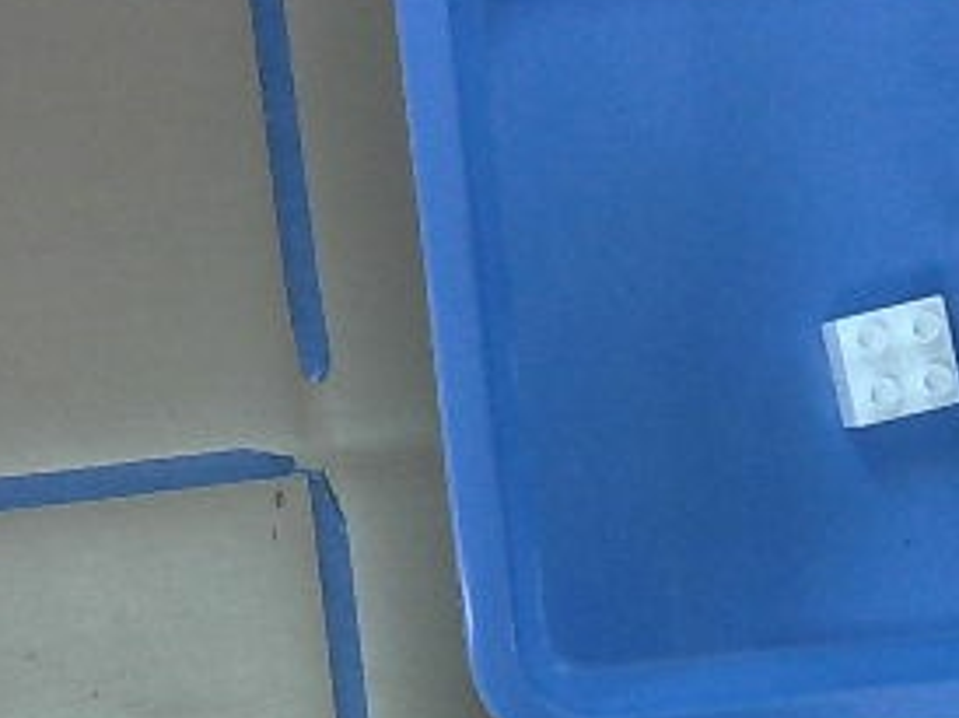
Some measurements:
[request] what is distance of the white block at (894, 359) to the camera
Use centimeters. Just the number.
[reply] 47.4
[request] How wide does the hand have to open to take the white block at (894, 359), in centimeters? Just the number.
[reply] 3.6
